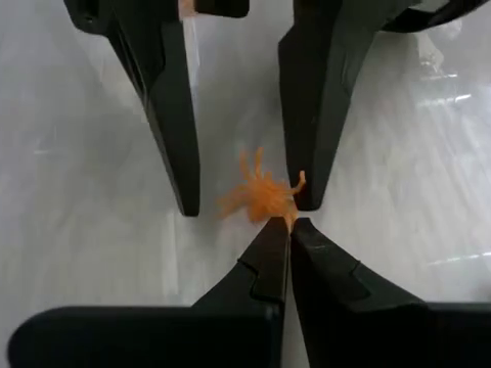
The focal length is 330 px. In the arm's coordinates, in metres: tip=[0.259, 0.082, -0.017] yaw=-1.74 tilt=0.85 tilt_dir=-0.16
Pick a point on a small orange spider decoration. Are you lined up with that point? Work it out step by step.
Small orange spider decoration: pixel (262, 194)
Going straight down, the gripper lands at: (294, 239)
Offset right in the image ≈ -0.010 m
Offset up in the image ≈ 0.013 m
Image right, in the arm's axes = (cos(yaw), sin(yaw)) = (cos(-1.74), sin(-1.74)) = (-0.168, -0.986)
Image up, in the arm's axes = (-sin(yaw), cos(yaw)) = (0.986, -0.168)
Move = offset right × image right + offset up × image up = -0.010 × (-0.168, -0.986) + 0.013 × (0.986, -0.168) = (0.014, 0.008) m
Goal = tip + move = (0.259, 0.082) + (0.014, 0.008) = (0.273, 0.090) m
Distance to move = √(0.014² + 0.008²) = 0.016 m
Lined up (within 0.02 m)? 0.016 < 0.02, so yes
